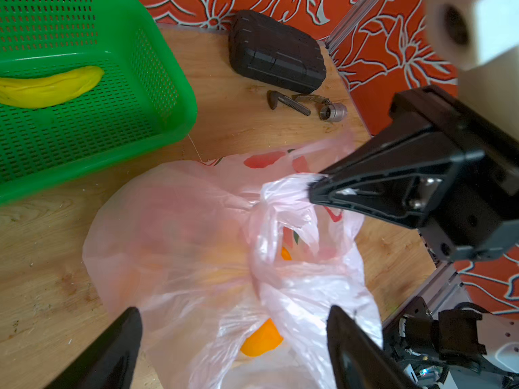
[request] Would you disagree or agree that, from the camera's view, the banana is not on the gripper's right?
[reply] Agree
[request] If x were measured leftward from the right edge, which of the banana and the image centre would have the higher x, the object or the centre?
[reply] The object
